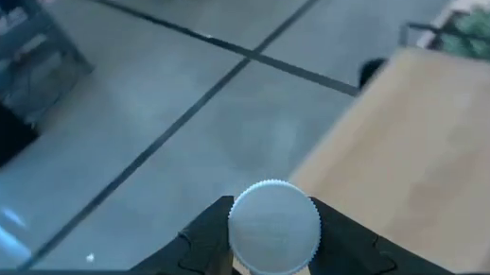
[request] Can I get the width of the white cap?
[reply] 26 mm
